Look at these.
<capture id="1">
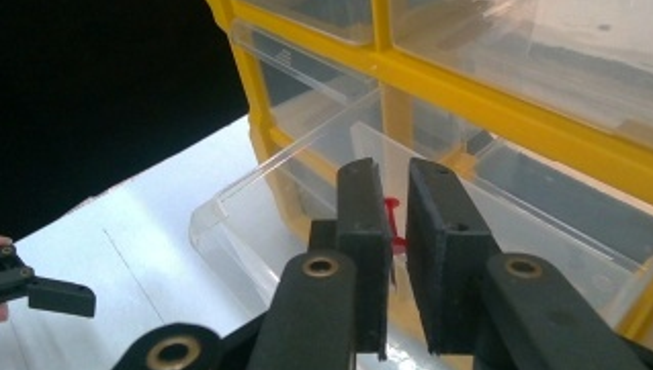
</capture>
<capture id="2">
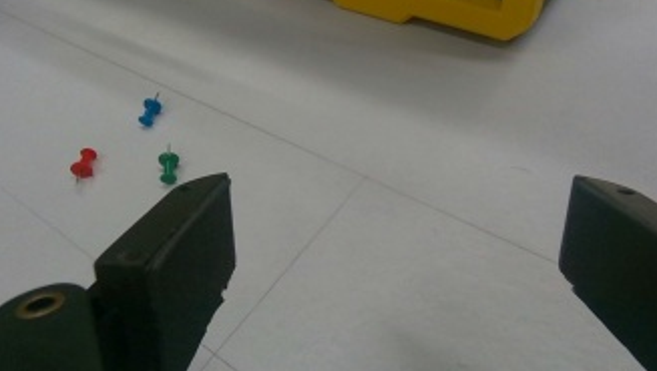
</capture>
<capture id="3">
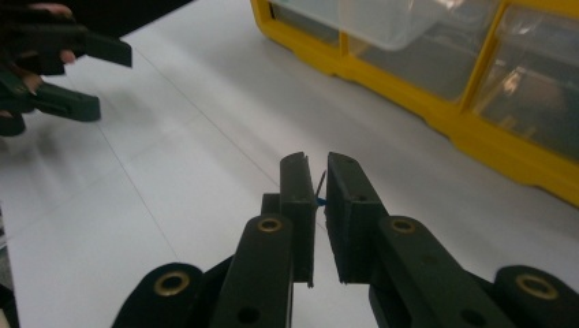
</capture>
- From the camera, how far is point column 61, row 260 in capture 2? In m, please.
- Point column 61, row 260 in capture 2 sits about 0.182 metres away.
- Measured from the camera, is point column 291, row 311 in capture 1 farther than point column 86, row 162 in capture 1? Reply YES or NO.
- NO
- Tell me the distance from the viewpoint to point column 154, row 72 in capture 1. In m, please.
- That's 1.171 metres.
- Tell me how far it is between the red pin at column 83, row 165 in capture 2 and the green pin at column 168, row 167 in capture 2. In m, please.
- Roughly 0.040 metres.
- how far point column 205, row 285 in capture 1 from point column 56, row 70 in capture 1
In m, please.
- It's about 0.921 metres.
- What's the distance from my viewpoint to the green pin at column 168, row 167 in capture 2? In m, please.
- Somewhere near 0.202 metres.
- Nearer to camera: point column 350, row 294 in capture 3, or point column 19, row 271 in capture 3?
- Looks like point column 350, row 294 in capture 3.
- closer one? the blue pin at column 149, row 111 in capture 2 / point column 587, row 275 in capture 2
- Point column 587, row 275 in capture 2 is closer.
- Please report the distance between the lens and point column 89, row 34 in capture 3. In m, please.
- The depth is 0.276 metres.
